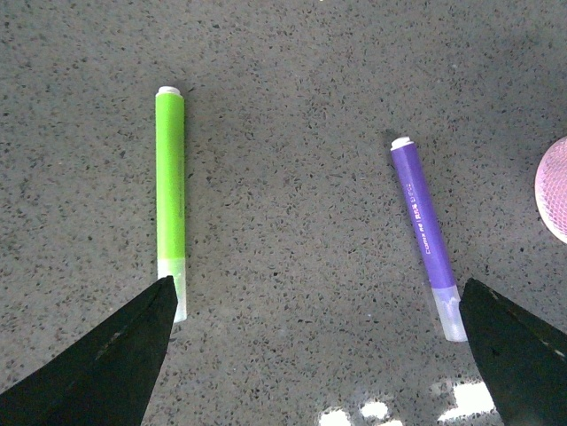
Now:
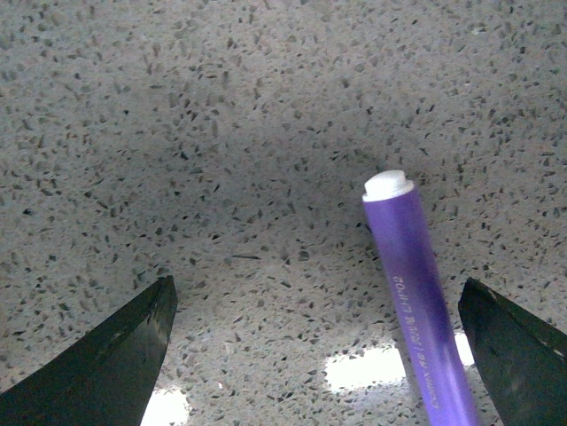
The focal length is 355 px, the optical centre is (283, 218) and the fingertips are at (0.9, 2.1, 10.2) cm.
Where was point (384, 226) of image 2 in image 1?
[402, 164]
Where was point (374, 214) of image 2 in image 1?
[397, 158]
